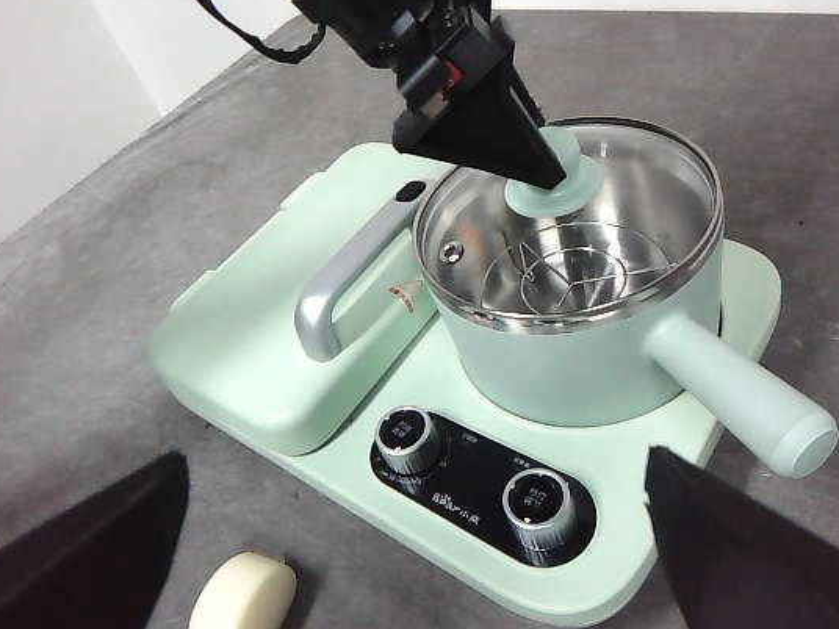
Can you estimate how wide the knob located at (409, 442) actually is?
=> 3.3 cm
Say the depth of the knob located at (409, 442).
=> 38.0 cm
